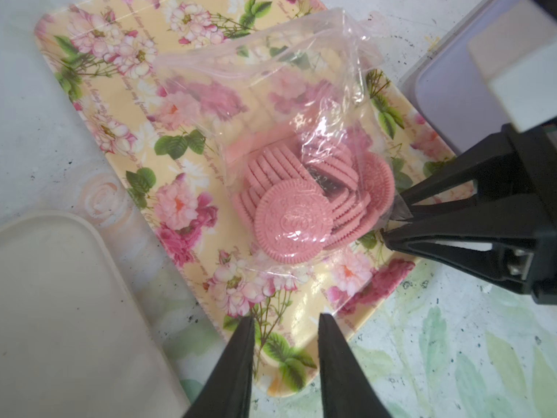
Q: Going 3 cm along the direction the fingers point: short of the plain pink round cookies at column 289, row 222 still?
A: yes
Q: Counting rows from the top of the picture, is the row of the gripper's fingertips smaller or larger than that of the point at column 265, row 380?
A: smaller
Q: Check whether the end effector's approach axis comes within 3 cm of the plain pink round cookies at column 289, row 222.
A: yes
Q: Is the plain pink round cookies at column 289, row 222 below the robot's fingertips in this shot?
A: no
